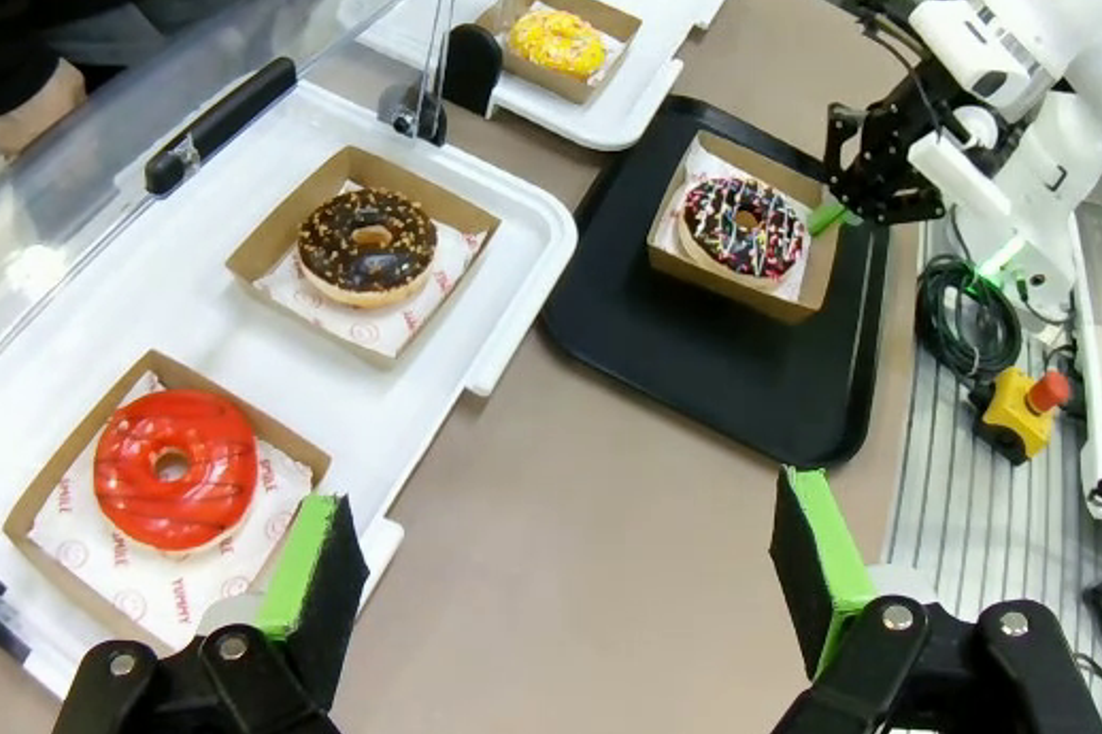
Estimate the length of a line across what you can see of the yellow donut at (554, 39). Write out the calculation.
Physical size ~ 8.8 cm
Edge pixels: (514, 27), (603, 54)
Size in the image = sqrt((603 - 514)**2 + (54 - 27)**2) = 93 px
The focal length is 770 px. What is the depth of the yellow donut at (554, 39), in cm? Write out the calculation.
Depth = focal length * physical size / size in the image = 770 * 8.8 / 93 = 72.9 cm
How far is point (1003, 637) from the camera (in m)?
0.08
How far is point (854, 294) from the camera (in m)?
0.62
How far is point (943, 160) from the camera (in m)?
0.42
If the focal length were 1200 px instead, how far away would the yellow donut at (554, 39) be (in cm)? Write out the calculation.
Depth = focal length * physical size / size in the image = 1200 * 8.8 / 93 = 113.5 cm
